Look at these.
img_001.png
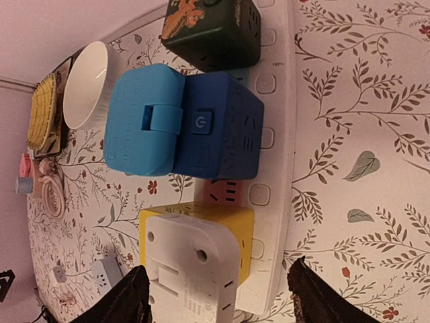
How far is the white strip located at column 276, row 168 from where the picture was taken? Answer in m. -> About 0.160 m.
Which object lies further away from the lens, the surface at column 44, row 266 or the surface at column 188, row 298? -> The surface at column 44, row 266.
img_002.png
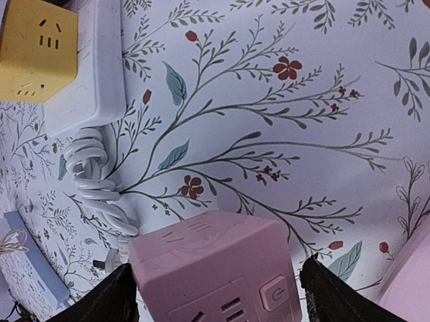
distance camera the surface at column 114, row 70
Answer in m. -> About 0.140 m.
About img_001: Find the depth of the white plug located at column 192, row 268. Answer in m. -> About 0.095 m.
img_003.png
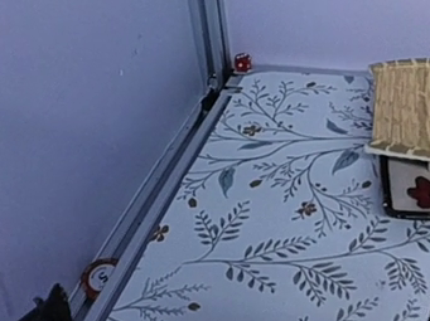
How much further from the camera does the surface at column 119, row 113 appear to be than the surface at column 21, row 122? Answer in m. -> About 0.102 m.
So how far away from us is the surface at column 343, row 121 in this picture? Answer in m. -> About 0.372 m.
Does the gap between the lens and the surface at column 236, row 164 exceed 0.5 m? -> No.
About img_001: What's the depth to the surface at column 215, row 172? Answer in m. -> About 0.116 m.
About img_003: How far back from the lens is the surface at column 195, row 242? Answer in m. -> About 0.295 m.
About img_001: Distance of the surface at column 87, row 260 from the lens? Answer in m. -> About 0.337 m.
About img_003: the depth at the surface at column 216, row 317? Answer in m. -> About 0.247 m.
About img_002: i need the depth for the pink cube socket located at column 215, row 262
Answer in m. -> About 0.072 m.
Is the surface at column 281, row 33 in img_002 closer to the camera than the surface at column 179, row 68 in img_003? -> Yes.
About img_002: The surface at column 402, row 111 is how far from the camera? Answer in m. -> About 0.092 m.
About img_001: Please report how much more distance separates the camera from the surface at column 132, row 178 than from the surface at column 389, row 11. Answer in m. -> About 0.140 m.
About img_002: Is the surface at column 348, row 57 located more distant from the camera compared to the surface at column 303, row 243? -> No.
